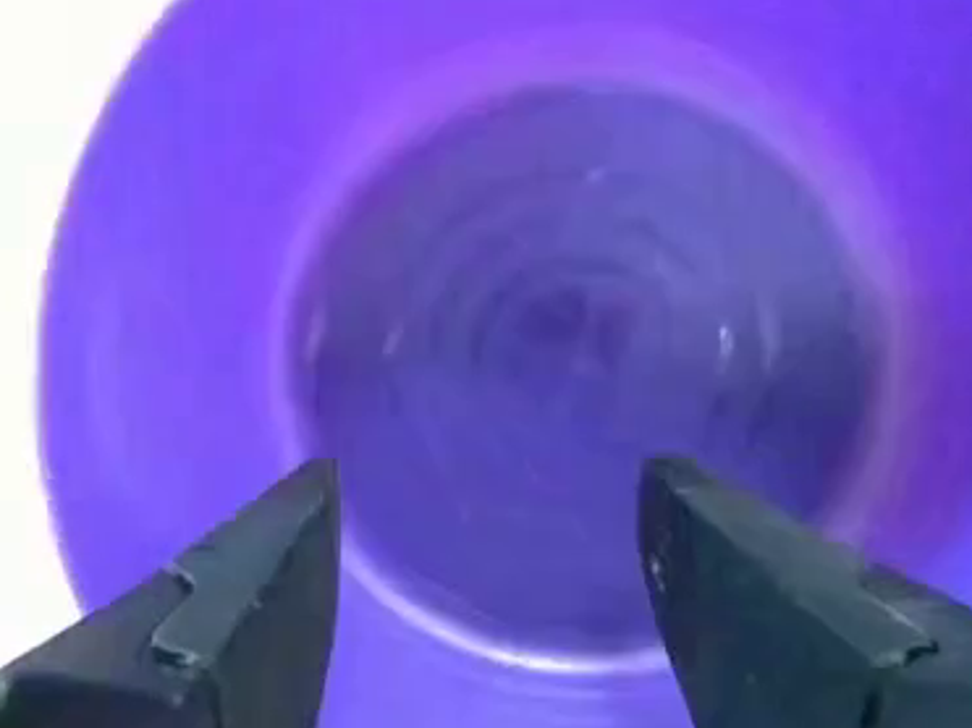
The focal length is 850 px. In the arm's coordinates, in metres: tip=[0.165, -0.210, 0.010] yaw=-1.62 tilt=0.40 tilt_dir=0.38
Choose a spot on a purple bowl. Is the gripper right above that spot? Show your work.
Purple bowl: at (601, 265)
Spot straight below the gripper: (513, 462)
Error right in the picture ≈ 0.013 m
Error up in the picture ≈ 0.031 m
Picture right, in the arm's axes = (cos(yaw), sin(yaw)) = (cos(-1.62), sin(-1.62)) = (-0.049, -0.999)
Picture up, in the arm's axes = (-sin(yaw), cos(yaw)) = (0.999, -0.049)
Move = error right × picture right + error up × picture up = 0.013 × (-0.049, -0.999) + 0.031 × (0.999, -0.049) = (0.030, -0.015) m
New position = tip + move = (0.165, -0.210) + (0.030, -0.015) = (0.195, -0.225) m
Distance to move = √(0.030² + (-0.015)²) = 0.034 m
Lined up (within 0.02 m)? 0.034 ≥ 0.02, so no
